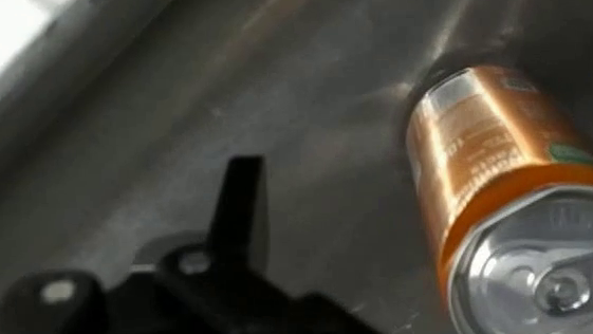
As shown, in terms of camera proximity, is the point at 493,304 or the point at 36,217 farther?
the point at 36,217

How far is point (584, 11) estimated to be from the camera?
261mm

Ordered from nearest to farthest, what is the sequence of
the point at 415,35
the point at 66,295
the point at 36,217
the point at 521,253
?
the point at 66,295 → the point at 521,253 → the point at 415,35 → the point at 36,217

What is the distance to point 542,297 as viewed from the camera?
18.3 centimetres

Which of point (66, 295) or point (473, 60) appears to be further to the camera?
point (473, 60)

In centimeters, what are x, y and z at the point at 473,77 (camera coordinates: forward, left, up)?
(25.8, -6.0, 3.0)

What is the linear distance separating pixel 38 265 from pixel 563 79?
0.207 metres

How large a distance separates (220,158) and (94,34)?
0.126m

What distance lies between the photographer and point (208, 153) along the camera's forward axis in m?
0.285

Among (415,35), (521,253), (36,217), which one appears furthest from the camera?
(36,217)

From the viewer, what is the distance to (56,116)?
0.262m

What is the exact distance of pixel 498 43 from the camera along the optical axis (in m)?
0.266

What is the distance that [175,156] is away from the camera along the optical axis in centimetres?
28.5

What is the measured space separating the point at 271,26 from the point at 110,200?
0.089 metres

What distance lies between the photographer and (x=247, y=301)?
0.105m

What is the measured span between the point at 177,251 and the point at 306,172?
16.8cm

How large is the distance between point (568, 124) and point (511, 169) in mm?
38

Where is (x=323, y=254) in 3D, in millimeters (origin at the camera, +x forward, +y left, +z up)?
(300, -11, -33)

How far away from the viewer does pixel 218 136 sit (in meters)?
0.282

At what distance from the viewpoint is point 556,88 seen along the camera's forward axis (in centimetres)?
27.1

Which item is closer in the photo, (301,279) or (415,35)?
(415,35)

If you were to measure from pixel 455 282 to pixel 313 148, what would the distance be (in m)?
0.109

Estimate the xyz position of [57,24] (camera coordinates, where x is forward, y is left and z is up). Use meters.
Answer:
(0.149, 0.046, 0.028)
